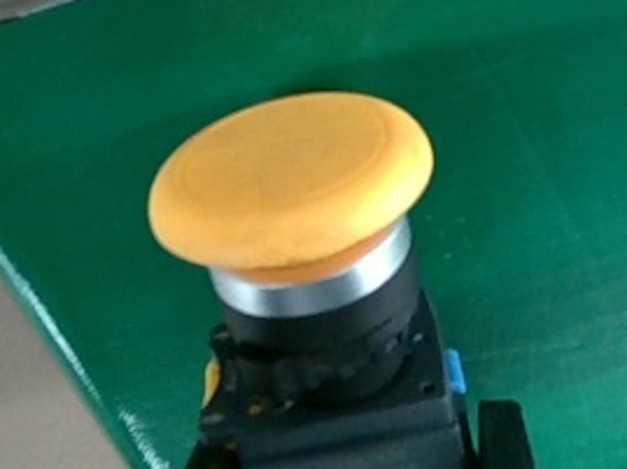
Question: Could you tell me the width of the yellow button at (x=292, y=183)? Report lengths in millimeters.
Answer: That'd be about 39 millimeters.

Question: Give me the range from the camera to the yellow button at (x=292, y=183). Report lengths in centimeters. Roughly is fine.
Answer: The yellow button at (x=292, y=183) sits about 12 centimeters away.

